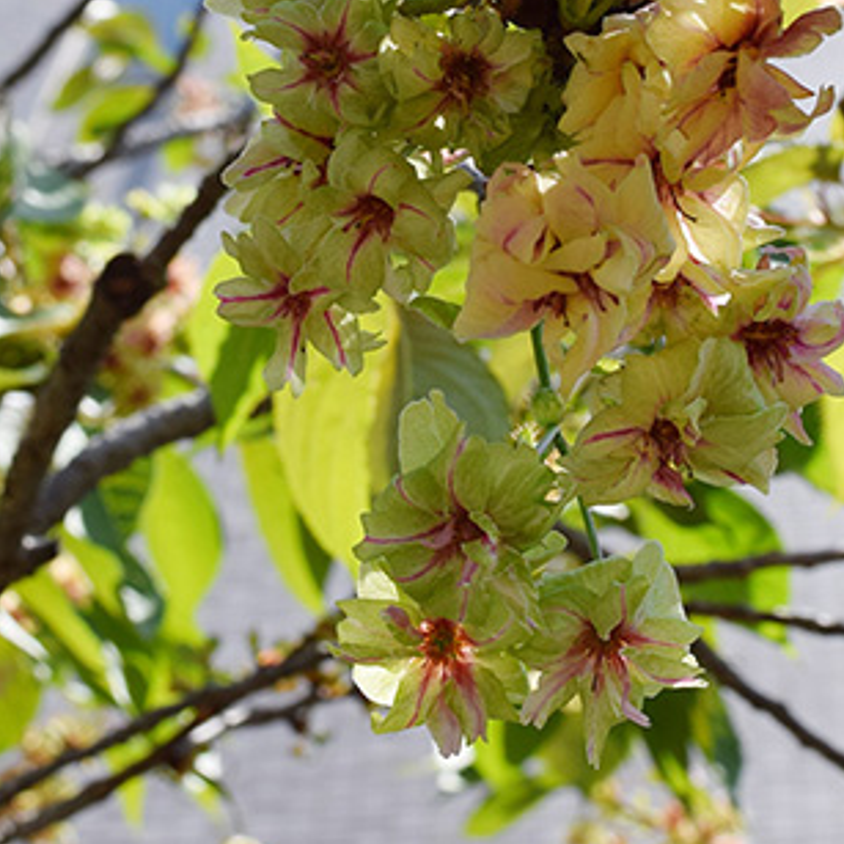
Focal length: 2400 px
Q1. the bundle of petals seen at column 534, row 270 further from lens than the yellow-green leaf seen at column 339, row 441
Answer yes or no.
A1. No

Q2. Depth estimate for the surface at column 438, row 633, please.
A2. About 44.6 cm

Q3. From where this photo was taken, how far away is the surface at column 520, row 611?
A3. About 43.5 cm

Q4. Need depth of the surface at column 592, row 603 from the camera.
A4. About 44.7 cm

